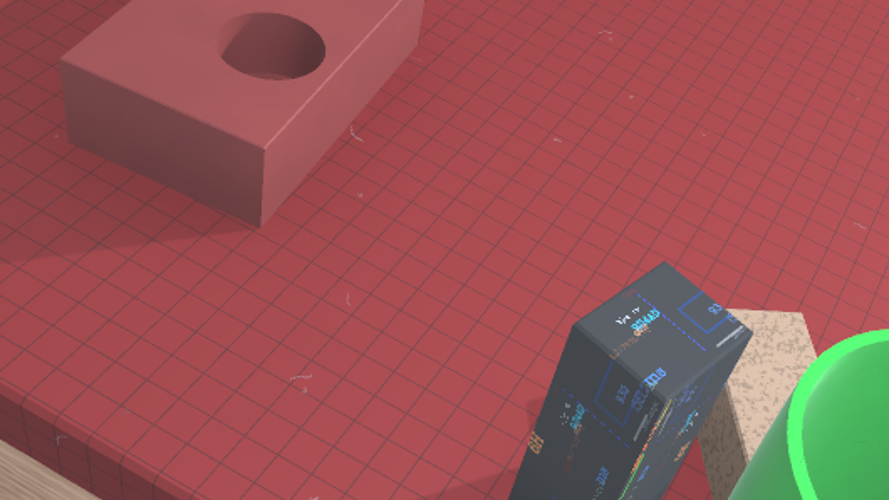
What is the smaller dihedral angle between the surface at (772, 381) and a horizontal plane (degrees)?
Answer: 0
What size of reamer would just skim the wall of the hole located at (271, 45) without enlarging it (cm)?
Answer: 4
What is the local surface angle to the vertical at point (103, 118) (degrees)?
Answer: 0
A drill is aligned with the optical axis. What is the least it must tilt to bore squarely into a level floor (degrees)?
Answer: 45
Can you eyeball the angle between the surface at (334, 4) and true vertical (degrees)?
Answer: 90
